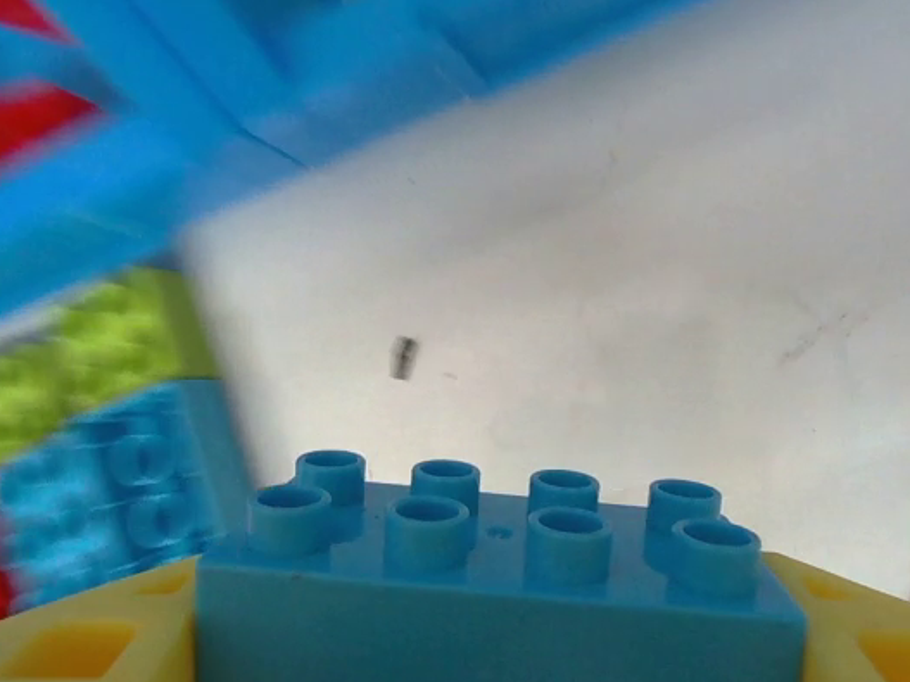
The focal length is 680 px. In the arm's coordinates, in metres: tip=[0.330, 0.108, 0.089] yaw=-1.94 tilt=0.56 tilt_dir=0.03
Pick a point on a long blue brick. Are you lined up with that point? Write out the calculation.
Long blue brick: pixel (560, 632)
Spot straight below the gripper: (491, 594)
Offset right in the image ≈ 0.013 m
Offset up in the image ≈ 0.005 m (measured parallel to the ground, though from here the point appears below the landing spot)
Image right, in the arm's axes = (cos(yaw), sin(yaw)) = (cos(-1.94), sin(-1.94)) = (-0.361, -0.933)
Image up, in the arm's axes = (-sin(yaw), cos(yaw)) = (0.933, -0.361)
Move = offset right × image right + offset up × image up = 0.013 × (-0.361, -0.933) + 0.005 × (0.933, -0.361) = (0.000, -0.014) m
New position = tip + move = (0.330, 0.108) + (0.000, -0.014) = (0.330, 0.094) m
Length of the move = √(0.000² + (-0.014)²) = 0.014 m
Lined up (within 0.02 m)? 0.014 < 0.02, so yes
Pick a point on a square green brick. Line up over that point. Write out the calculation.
Square green brick: pixel (133, 335)
Spot straight below the gripper: (491, 594)
Offset right in the image ≈ -0.108 m
Offset up in the image ≈ 0.040 m
Image right, in the arm's axes = (cos(yaw), sin(yaw)) = (cos(-1.94), sin(-1.94)) = (-0.361, -0.933)
Image up, in the arm's axes = (-sin(yaw), cos(yaw)) = (0.933, -0.361)
Move = offset right × image right + offset up × image up = -0.108 × (-0.361, -0.933) + 0.040 × (0.933, -0.361) = (0.076, 0.086) m
New position = tip + move = (0.330, 0.108) + (0.076, 0.086) = (0.406, 0.194) m
Length of the move = √(0.076² + 0.086²) = 0.115 m
Lined up before the move (within 0.02 m)? 0.115 ≥ 0.02, so no
